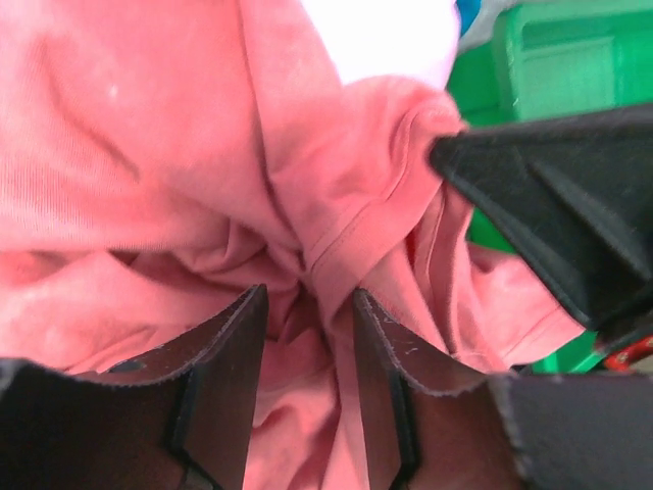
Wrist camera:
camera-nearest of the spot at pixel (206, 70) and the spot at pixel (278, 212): spot at pixel (206, 70)
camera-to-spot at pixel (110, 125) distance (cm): 11.5
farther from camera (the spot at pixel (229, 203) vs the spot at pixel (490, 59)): spot at pixel (490, 59)
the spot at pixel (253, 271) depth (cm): 16.3
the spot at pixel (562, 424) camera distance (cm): 3.1
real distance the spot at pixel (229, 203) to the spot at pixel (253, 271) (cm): 3.3
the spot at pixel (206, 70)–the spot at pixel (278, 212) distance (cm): 5.3
